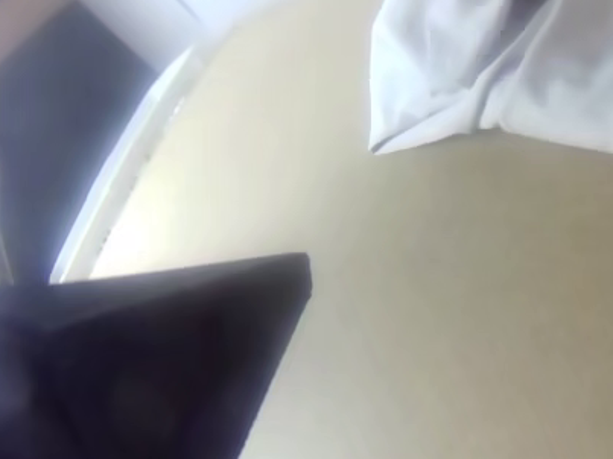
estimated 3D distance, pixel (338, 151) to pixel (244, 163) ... 16.3 cm
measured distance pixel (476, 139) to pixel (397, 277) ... 11.1 cm
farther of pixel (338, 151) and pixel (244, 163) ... pixel (244, 163)
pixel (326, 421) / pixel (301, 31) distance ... 52.7 cm
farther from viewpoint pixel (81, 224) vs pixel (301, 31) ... pixel (81, 224)
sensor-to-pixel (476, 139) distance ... 34.5 cm
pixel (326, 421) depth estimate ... 32.7 cm
